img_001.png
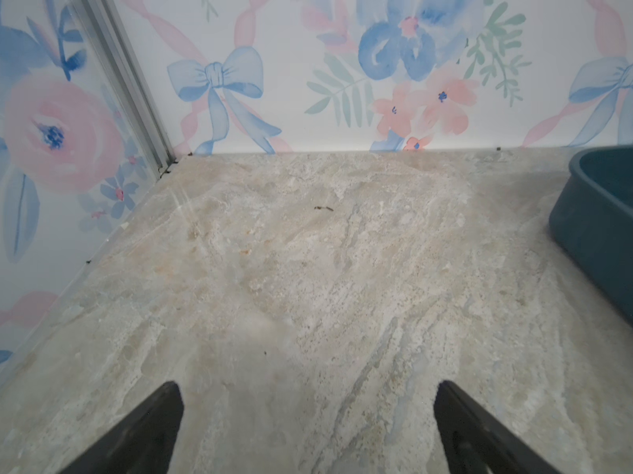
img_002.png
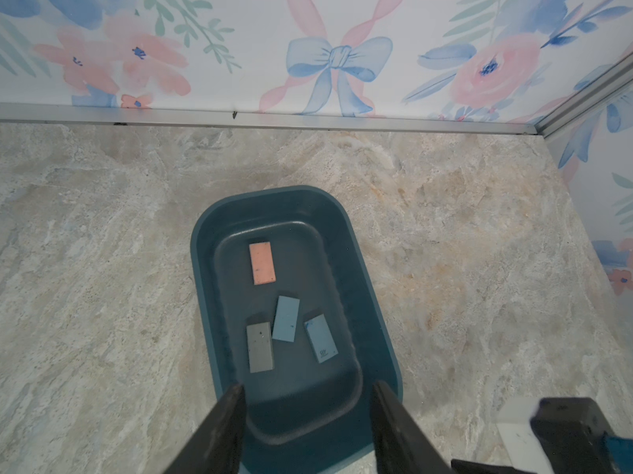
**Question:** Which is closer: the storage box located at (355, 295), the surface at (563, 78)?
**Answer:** The storage box located at (355, 295).

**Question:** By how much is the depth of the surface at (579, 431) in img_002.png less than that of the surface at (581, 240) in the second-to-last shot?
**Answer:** 9.3 cm.

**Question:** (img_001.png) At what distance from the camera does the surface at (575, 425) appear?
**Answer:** Around 16.3 cm.

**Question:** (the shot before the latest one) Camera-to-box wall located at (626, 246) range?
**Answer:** Around 19.6 cm.

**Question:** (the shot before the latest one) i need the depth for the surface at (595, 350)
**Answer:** Around 19.3 cm.

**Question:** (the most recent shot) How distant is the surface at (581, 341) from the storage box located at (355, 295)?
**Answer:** Around 39.3 cm.

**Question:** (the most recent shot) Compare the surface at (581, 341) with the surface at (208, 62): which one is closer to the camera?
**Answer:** The surface at (208, 62).

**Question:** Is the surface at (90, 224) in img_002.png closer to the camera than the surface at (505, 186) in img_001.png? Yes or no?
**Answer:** Yes.

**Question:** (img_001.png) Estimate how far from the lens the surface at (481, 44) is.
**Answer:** Around 35.4 cm.

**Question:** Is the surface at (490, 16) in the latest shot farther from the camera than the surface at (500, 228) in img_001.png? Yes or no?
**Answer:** Yes.

